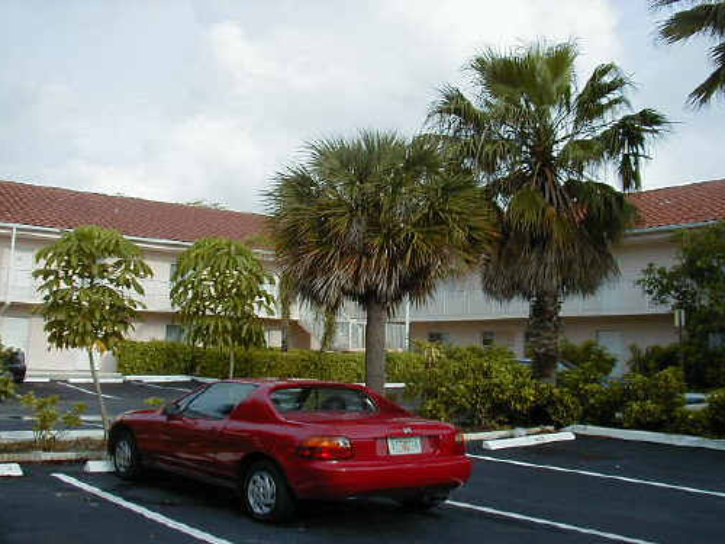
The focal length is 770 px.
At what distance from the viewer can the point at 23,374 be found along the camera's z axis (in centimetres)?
2297

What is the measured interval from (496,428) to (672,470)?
3.89 metres

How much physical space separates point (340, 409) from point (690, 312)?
17398 mm

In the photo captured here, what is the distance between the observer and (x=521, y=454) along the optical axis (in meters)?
11.4

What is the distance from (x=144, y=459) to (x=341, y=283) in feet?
16.6

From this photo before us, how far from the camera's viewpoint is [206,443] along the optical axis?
24.2 feet

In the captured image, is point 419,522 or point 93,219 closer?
point 419,522

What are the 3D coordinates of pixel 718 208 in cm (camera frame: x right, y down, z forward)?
(1137, -204, 2475)

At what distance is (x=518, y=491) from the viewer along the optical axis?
28.4ft

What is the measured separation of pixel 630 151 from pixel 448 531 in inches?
386

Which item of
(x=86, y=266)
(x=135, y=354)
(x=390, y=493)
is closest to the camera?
(x=390, y=493)

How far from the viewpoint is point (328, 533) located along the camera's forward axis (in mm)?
6477

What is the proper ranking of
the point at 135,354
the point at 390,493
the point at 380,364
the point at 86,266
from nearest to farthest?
the point at 390,493 < the point at 86,266 < the point at 380,364 < the point at 135,354

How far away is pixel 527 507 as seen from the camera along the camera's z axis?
25.5 ft

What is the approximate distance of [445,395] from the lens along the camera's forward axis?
13.9 metres

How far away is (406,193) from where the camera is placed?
41.8ft

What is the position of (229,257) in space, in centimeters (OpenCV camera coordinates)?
(-218, -24, 1274)

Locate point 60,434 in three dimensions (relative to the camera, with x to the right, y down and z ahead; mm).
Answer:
(-4446, 2388, 11391)

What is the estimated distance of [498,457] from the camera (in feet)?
36.2

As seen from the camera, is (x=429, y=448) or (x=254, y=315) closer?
(x=429, y=448)

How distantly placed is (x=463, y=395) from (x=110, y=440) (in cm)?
668

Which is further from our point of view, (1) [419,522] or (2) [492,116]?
(2) [492,116]

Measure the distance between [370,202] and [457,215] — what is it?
4.75 feet
